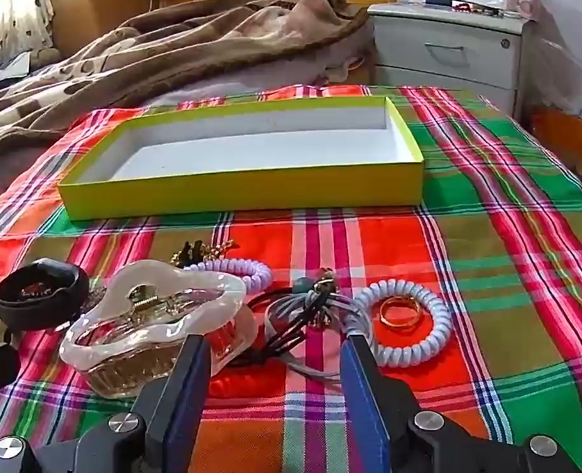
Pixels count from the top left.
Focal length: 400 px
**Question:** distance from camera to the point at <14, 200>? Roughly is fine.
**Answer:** 34 cm.

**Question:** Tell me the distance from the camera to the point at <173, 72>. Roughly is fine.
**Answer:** 70 cm.

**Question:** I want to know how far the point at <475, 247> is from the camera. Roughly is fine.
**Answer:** 23 cm.

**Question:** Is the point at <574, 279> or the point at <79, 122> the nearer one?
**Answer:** The point at <574, 279>.

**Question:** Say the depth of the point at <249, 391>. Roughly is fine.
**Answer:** 16 cm.

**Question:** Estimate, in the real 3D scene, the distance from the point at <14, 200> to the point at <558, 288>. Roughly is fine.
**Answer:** 47 cm.

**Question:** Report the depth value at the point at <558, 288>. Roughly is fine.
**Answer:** 19 cm.

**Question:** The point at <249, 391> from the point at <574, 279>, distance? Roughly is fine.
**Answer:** 20 cm.

